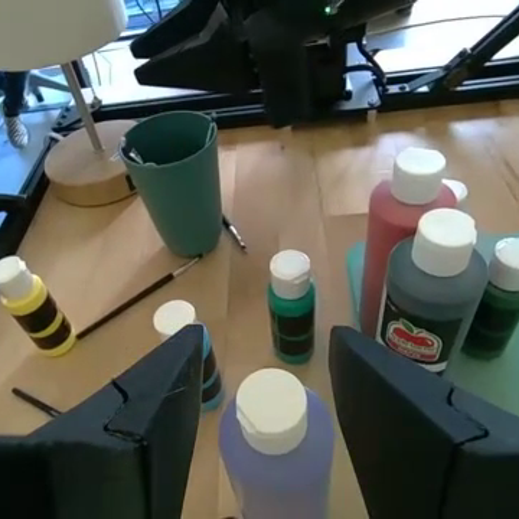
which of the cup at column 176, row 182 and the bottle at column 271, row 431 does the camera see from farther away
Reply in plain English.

The cup sits farther back.

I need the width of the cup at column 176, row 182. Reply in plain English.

I'd say 0.073 m.

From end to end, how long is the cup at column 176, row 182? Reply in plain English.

It's 0.133 m long.

